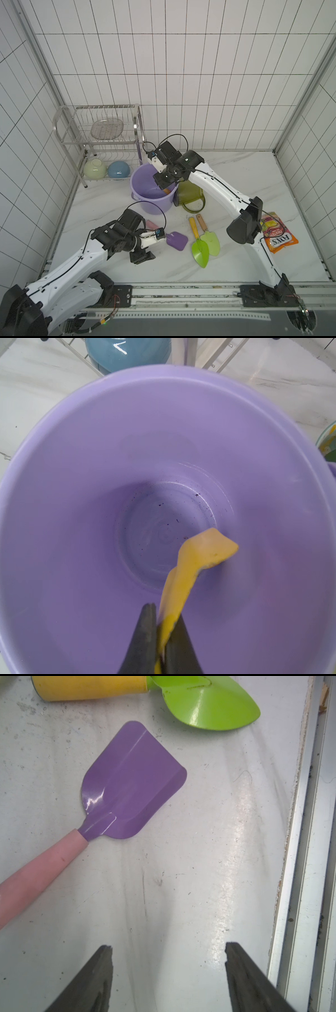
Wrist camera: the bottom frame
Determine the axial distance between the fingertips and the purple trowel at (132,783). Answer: 0.110 m
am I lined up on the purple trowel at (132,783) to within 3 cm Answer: no
